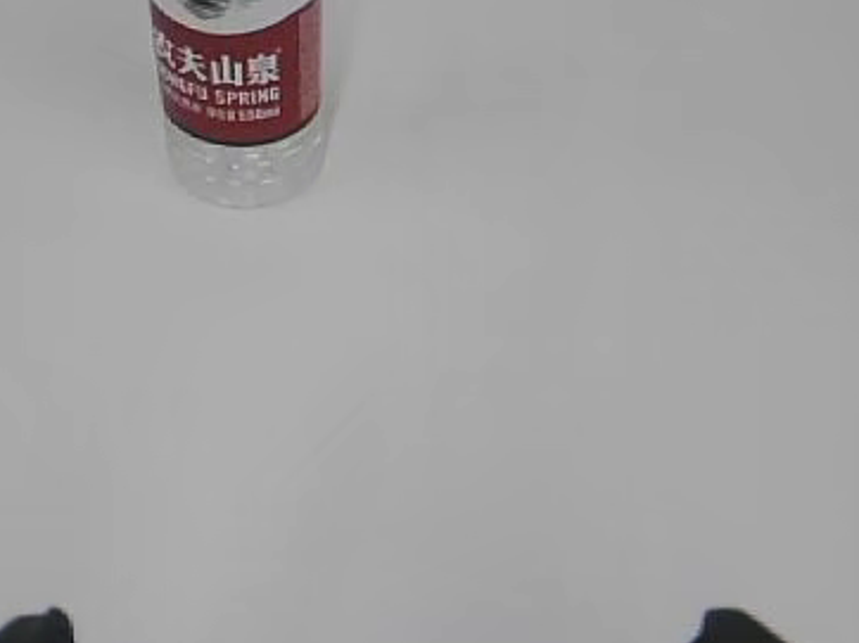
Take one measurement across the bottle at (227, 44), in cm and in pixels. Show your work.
Real span ≈ 5.9 cm
Endpoints: (154, 45), (320, 43)
Apparent span = √((320 - 154)² + (45 - 43)²) = 166 px
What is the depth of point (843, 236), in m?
0.46
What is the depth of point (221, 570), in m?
0.36
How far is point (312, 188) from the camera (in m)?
0.47
